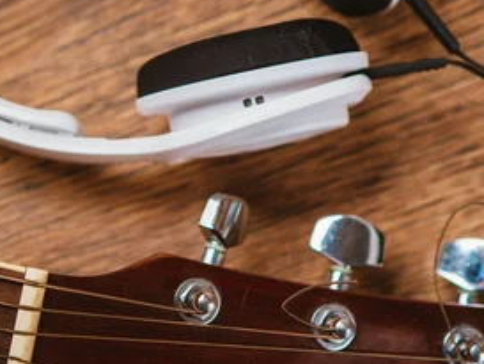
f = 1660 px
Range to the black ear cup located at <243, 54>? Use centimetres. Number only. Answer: 45.8
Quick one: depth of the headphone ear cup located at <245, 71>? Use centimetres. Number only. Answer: 45.7
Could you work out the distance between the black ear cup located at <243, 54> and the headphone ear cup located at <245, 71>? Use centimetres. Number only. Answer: 0.5
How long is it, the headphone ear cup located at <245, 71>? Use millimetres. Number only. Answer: 63
